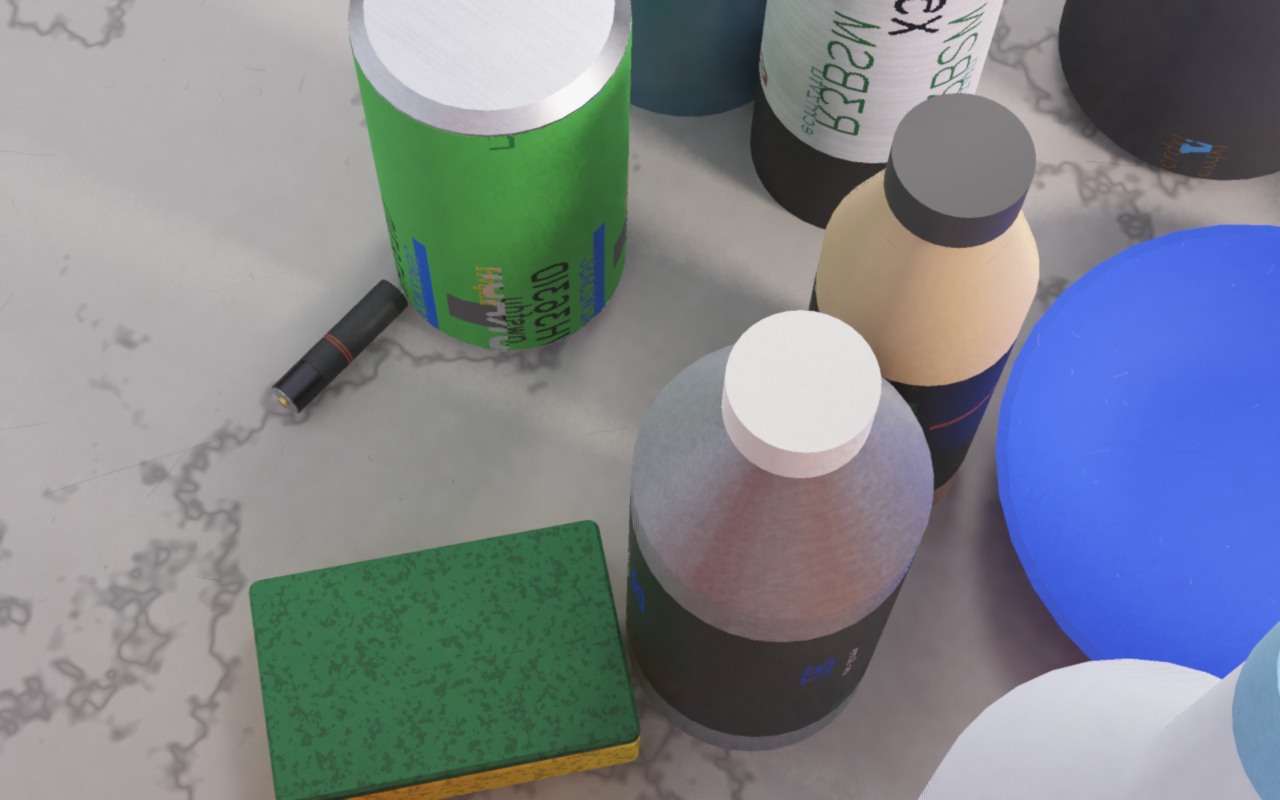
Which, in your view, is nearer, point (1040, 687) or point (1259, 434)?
point (1040, 687)

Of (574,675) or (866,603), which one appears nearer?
(866,603)

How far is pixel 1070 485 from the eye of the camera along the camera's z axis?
53.9cm

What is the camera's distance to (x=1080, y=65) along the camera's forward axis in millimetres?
581

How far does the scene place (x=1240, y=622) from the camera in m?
0.529

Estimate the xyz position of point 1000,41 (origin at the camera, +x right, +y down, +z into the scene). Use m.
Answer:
(0.109, -0.109, 0.607)

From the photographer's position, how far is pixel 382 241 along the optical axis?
0.575 m

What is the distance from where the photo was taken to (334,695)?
1.623 feet

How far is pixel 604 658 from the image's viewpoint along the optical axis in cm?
50.0

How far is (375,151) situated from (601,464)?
110 millimetres

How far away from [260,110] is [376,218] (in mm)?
51

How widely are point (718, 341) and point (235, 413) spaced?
0.136 meters

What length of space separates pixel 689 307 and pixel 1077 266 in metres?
0.113

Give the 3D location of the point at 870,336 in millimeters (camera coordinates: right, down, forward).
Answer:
(52, -14, 448)

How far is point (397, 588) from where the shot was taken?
19.93 inches

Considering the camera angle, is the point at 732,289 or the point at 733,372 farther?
the point at 732,289

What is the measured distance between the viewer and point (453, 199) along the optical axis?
0.483 meters
